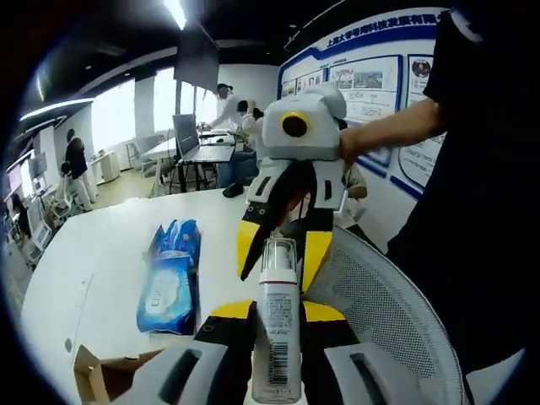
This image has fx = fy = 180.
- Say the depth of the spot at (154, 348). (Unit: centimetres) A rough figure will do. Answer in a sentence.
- The spot at (154, 348) sits 20 centimetres from the camera.
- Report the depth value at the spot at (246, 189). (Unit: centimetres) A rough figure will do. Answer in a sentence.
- Relative to the camera, the spot at (246, 189) sits at a depth of 74 centimetres.
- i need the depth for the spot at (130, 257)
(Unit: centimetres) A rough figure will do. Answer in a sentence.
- In this image, the depth of the spot at (130, 257) is roughly 37 centimetres.
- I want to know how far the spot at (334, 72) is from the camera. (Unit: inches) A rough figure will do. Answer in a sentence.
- The spot at (334, 72) appears at a camera distance of 60 inches.
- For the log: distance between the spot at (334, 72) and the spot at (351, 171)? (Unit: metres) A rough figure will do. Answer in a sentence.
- The vector from the spot at (334, 72) to the spot at (351, 171) has a length of 1.54 metres.
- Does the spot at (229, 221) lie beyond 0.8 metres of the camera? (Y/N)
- N.
